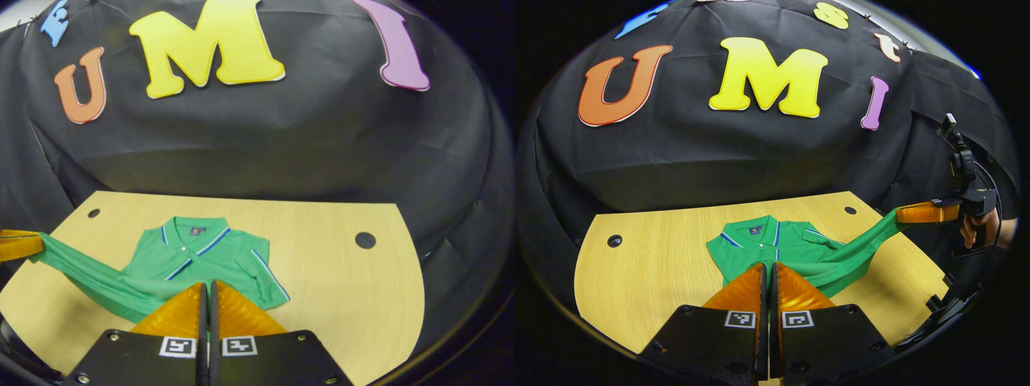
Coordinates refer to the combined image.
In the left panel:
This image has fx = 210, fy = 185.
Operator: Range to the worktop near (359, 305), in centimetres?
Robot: The worktop near (359, 305) is at a depth of 30.3 centimetres.
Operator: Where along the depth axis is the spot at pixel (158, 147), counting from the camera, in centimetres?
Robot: The z-distance from the camera to the spot at pixel (158, 147) is 52.0 centimetres.
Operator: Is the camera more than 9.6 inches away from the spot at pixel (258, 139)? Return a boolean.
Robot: true
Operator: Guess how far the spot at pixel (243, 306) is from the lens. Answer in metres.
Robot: From the viewpoint of this photo, the spot at pixel (243, 306) is 0.104 metres away.
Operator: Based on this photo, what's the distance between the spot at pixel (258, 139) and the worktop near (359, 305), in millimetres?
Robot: Straight-line distance, the spot at pixel (258, 139) to the worktop near (359, 305): 460 millimetres.
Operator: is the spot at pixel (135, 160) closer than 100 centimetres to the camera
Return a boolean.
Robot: true
